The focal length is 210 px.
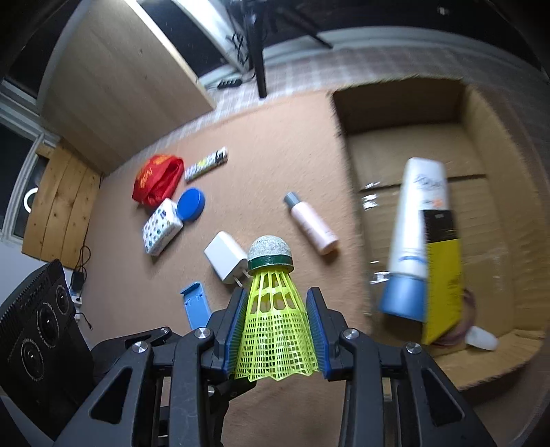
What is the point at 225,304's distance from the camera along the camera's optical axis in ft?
0.695

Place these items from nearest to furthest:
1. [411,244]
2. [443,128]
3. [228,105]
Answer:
[411,244], [443,128], [228,105]

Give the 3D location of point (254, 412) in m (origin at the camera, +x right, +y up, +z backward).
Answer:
(-0.022, -0.181, -0.165)

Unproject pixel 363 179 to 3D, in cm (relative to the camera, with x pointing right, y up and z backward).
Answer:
(8.0, 5.4, -17.8)

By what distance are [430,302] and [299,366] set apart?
0.097m

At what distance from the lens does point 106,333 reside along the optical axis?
0.323 m

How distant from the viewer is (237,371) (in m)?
0.074

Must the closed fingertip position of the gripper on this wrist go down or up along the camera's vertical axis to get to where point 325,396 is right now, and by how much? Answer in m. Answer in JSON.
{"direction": "down", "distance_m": 0.104}

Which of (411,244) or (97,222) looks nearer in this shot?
(411,244)

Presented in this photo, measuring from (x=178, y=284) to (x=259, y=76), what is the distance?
321 mm

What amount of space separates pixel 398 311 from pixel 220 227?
0.653 feet

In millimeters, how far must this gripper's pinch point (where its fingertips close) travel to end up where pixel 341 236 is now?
84

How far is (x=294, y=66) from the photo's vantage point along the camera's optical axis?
281 mm

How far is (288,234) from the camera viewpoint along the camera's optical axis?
7.97 inches

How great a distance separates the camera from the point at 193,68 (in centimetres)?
34.7

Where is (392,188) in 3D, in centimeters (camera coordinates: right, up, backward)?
(10.3, 4.4, -16.6)

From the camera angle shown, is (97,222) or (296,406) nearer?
(296,406)

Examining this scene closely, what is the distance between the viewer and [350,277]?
0.553 feet

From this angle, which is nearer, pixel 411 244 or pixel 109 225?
pixel 411 244

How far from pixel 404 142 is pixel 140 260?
1.318 ft

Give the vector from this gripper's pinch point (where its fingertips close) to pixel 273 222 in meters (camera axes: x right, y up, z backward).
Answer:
(-0.004, 0.052, -0.084)

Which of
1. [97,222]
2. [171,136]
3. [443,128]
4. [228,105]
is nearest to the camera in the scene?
[443,128]

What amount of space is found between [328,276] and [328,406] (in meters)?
0.123

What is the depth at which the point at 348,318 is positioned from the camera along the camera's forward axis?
0.524 feet

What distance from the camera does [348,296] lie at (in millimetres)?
165

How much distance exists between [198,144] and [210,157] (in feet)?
0.223

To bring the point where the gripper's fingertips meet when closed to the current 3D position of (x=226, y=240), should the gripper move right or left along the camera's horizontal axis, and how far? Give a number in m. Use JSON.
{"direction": "left", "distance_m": 0.051}
